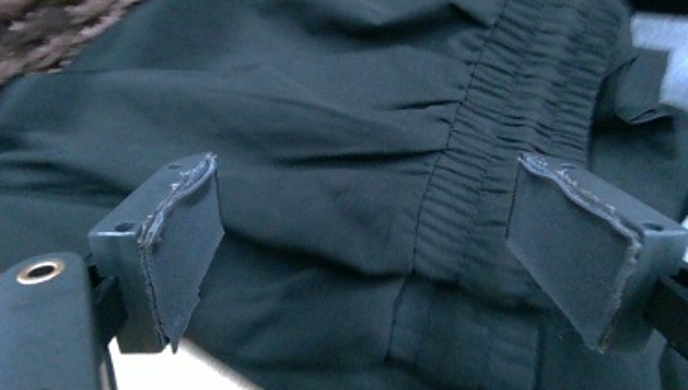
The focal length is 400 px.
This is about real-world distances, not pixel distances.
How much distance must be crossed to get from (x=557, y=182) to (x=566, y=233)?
0.010m

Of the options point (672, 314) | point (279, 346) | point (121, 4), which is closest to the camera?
point (672, 314)

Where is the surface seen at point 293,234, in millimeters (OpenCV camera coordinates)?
(-21, 17, 170)

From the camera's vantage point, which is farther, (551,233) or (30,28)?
(30,28)

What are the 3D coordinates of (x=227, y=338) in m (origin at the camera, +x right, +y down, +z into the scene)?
(-0.041, 0.051, 0.142)

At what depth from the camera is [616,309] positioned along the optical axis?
0.070 m

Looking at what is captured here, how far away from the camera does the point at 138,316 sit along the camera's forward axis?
78 mm

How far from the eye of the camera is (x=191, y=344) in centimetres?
14.5

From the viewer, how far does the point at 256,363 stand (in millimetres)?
140

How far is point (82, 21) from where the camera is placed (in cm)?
18.3

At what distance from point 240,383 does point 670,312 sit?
0.407ft

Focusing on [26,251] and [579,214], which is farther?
[26,251]

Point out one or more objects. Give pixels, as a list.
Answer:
- garment (316, 132)

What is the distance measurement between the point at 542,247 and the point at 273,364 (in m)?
0.098

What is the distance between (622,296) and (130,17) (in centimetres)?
22.8

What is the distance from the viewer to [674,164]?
7.11 inches

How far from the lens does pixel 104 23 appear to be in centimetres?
19.1

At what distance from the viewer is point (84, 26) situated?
0.185 m
